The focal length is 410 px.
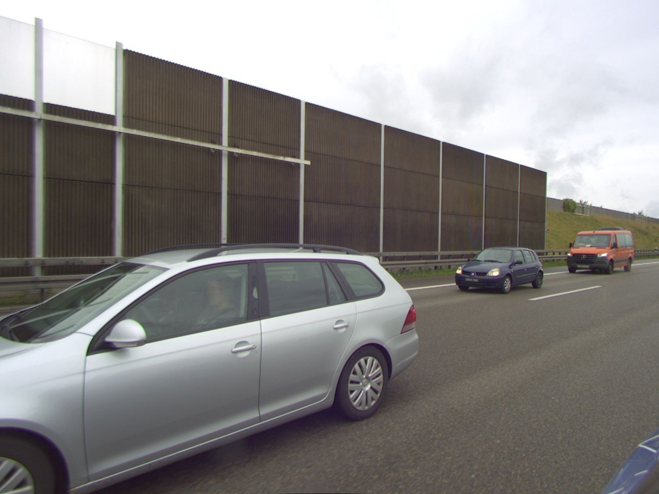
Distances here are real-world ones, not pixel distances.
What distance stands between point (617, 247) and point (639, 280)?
19.4 ft

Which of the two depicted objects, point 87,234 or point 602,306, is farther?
point 87,234

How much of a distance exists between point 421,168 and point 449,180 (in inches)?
102

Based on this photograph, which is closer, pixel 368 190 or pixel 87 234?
pixel 87 234

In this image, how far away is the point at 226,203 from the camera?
1467 cm

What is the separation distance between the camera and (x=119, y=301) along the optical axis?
366 cm

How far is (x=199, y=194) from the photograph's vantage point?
13931mm

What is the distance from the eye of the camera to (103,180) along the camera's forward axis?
39.4ft

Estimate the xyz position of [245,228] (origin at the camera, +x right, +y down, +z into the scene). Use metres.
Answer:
(-3.14, -0.67, 15.16)

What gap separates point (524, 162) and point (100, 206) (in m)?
28.3

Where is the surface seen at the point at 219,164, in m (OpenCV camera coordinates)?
(-3.91, -2.84, 14.43)

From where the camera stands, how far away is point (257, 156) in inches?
608

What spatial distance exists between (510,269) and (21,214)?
14.0 m

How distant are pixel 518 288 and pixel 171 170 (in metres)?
12.0

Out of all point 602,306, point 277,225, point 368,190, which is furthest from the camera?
point 368,190

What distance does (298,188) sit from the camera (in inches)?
658

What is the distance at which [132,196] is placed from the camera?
12.5m

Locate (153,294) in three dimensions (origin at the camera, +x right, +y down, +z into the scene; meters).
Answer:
(-1.63, 0.43, 3.76)

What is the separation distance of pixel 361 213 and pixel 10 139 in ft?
42.9

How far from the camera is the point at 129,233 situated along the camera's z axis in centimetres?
1251

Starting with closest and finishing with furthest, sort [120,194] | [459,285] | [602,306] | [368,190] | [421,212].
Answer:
[602,306]
[120,194]
[459,285]
[368,190]
[421,212]

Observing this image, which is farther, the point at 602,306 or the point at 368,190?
the point at 368,190

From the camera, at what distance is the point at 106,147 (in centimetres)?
1200
